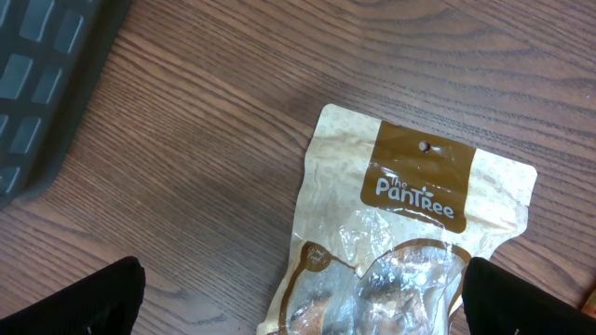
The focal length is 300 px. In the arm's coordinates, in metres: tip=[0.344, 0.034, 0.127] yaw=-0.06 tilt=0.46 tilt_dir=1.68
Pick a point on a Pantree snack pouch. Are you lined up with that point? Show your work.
Pantree snack pouch: at (413, 204)
Going straight down, the gripper lands at: (312, 215)
Error right in the image ≈ 0.067 m
Error up in the image ≈ 0.010 m
Image right, in the arm's axes = (cos(yaw), sin(yaw)) = (cos(-0.06), sin(-0.06)) = (0.998, -0.060)
Image up, in the arm's axes = (-sin(yaw), cos(yaw)) = (0.060, 0.998)
Move = error right · image right + error up · image up = 0.067 · (0.998, -0.060) + 0.010 · (0.060, 0.998) = (0.067, 0.006) m
Goal = tip + move = (0.344, 0.034) + (0.067, 0.006) = (0.411, 0.040) m
Distance to move = √(0.067² + 0.006²) = 0.067 m
Lined up (within 0.02 m)? 0.067 ≥ 0.02, so no
